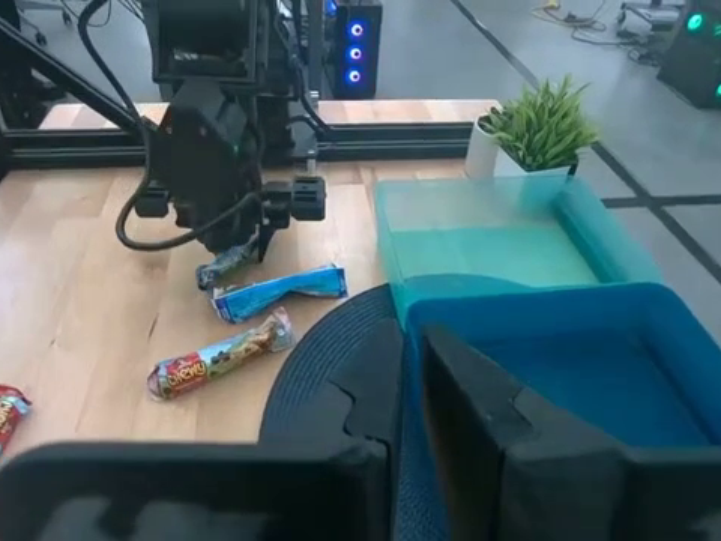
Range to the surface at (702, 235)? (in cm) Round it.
~224 cm
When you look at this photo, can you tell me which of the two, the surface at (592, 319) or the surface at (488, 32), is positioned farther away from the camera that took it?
The surface at (488, 32)
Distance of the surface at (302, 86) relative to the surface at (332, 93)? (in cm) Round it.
~250 cm
